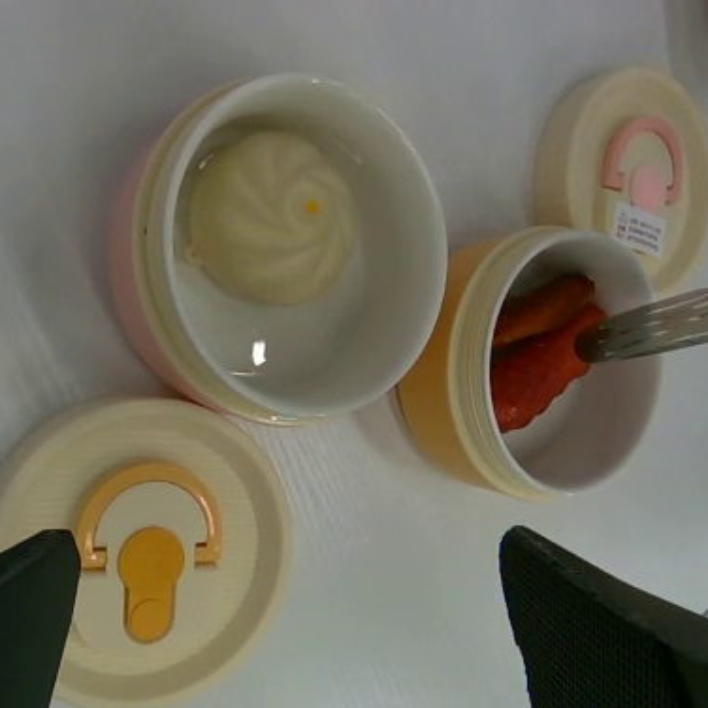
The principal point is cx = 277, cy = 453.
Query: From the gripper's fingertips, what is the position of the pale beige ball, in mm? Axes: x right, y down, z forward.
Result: (-4, -102, 86)
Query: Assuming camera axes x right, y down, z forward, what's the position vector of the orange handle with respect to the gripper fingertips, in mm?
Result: (-38, -12, 115)
